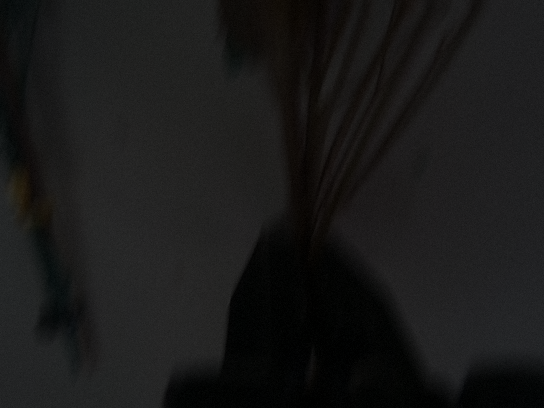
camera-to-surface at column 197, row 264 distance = 13 cm
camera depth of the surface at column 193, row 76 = 10 cm
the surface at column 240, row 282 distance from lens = 7 cm
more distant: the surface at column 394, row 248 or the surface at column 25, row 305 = The surface at column 25, row 305
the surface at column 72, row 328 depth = 13 cm
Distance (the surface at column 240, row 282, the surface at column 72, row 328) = 10 cm
